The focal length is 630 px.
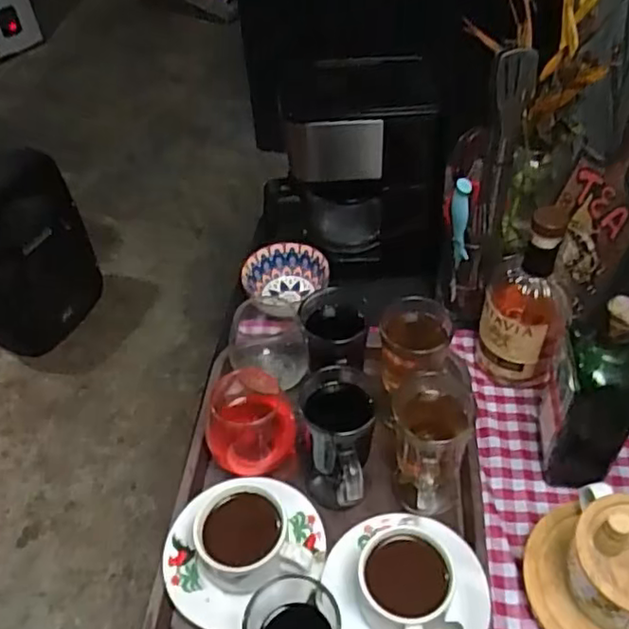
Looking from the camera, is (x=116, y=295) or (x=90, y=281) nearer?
(x=90, y=281)

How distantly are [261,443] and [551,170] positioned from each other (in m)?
0.513

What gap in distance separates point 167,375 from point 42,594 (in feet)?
1.751

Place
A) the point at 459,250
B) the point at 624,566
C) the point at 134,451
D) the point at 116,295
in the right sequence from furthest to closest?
1. the point at 116,295
2. the point at 134,451
3. the point at 459,250
4. the point at 624,566

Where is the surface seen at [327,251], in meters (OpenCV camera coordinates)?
(0.018, -0.085, 0.859)

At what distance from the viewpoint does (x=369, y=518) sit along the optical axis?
0.611 meters

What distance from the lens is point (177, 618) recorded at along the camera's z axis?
1.859 feet

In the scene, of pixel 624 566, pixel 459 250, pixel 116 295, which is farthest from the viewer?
pixel 116 295

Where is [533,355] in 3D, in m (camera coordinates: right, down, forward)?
(0.245, 0.046, 0.696)

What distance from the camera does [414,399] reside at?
595mm

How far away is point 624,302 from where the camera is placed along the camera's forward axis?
1.678 ft

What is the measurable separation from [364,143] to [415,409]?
307mm

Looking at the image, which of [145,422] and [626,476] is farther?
[145,422]

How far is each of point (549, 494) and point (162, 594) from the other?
388 millimetres

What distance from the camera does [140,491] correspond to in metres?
1.375

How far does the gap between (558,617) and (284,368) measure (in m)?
0.387

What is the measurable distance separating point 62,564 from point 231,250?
2.807 ft

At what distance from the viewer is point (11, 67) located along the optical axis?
2.173m

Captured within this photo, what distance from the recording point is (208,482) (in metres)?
0.654

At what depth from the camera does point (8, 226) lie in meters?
1.470

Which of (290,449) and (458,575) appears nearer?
(458,575)

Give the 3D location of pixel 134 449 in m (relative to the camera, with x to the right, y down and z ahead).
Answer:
(-0.400, 0.300, 1.434)

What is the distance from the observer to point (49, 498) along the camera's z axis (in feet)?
4.551
